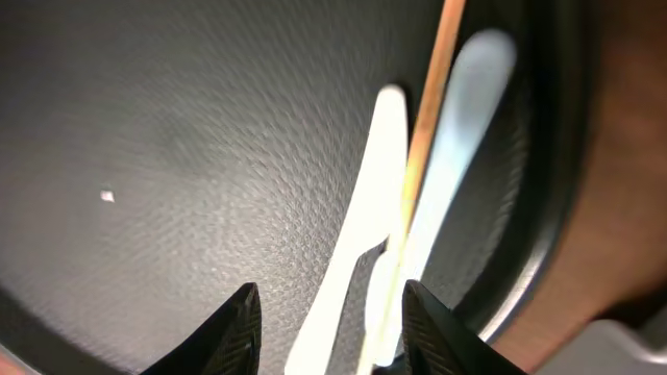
The gap from the gripper tips to the chopstick at pixel (438,73) is around 4.4 inches.
